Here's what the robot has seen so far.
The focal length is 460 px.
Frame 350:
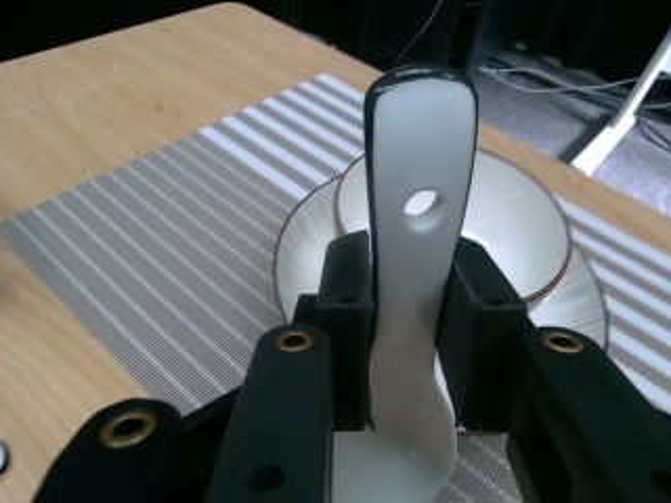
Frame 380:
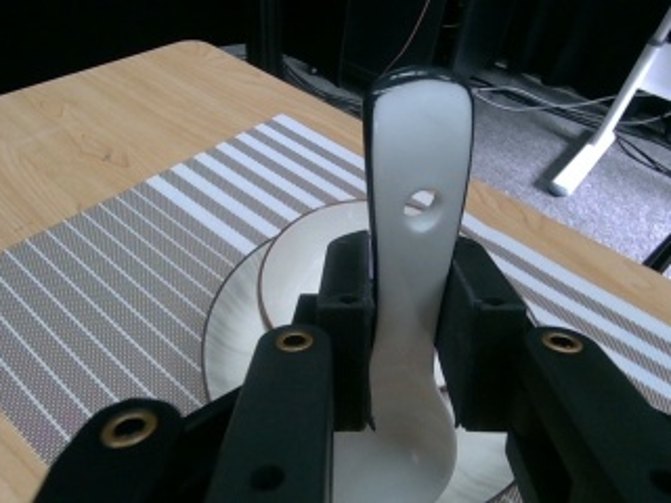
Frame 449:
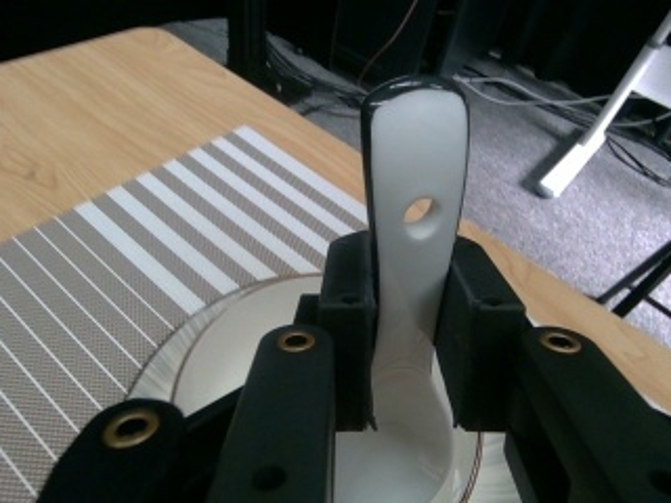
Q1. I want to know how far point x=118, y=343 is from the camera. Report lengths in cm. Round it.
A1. Close to 25 cm.

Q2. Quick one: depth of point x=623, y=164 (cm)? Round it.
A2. 157 cm from the camera.

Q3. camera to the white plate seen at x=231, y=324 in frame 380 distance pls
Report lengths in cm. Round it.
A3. Depth: 25 cm.

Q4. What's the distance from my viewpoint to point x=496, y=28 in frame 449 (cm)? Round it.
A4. About 180 cm from the camera.

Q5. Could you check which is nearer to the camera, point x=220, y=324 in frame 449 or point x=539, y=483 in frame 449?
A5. Point x=539, y=483 in frame 449 is nearer the lens.

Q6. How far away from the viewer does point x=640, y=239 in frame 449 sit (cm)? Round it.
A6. It's about 132 cm away.

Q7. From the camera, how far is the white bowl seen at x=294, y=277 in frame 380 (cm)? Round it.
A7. It's about 22 cm away.

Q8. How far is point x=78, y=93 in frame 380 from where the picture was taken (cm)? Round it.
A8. Roughly 44 cm from the viewpoint.

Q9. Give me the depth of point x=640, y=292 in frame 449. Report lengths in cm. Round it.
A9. Point x=640, y=292 in frame 449 sits about 71 cm away.

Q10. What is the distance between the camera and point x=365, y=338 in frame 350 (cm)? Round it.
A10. 8 cm from the camera.

